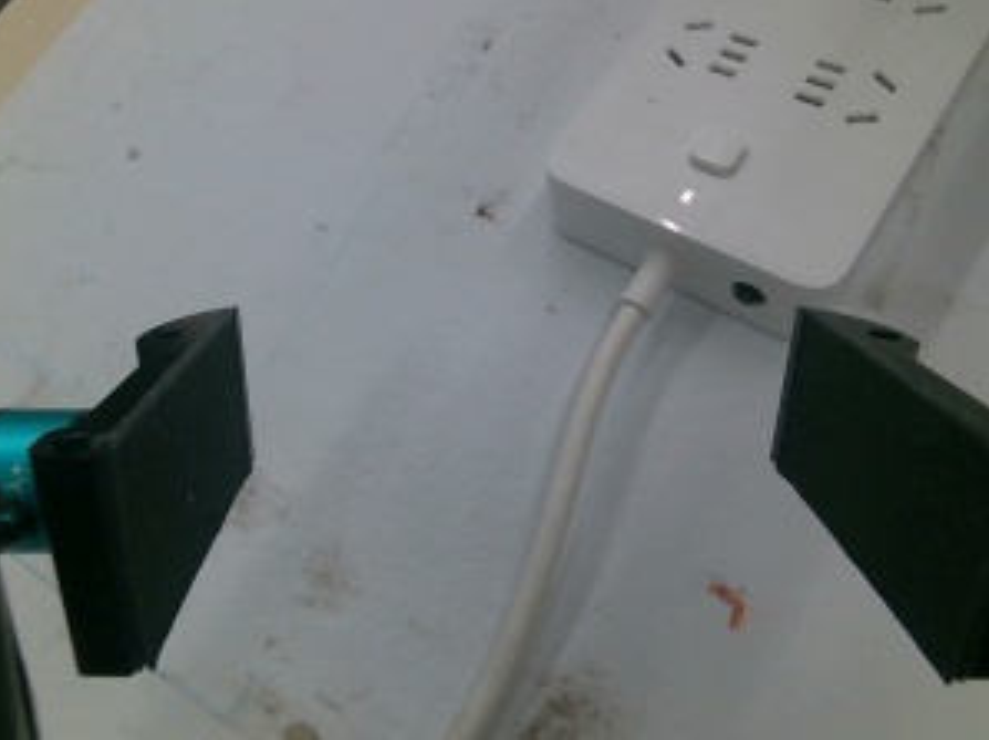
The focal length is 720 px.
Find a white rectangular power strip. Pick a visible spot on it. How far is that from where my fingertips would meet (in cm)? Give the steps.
Where the fingertips would meet: pixel (509, 389), depth ≈ 11.4 cm
White rectangular power strip: pixel (748, 134), depth ≈ 19.4 cm
Forward = object depth - fingertip depth = 19.4 - 11.4 = 8.0 cm
Right of the fingertips ≈ 7.2 cm
Down from the fingertips ≈ -6.4 cm
Straight-line distance = √(forward² + right² + down²) = √(8.0² + 7.2² + (-6.4)²) = 12.5 cm
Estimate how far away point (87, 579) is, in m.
0.07
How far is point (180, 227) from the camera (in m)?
0.27
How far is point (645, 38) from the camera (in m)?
0.22
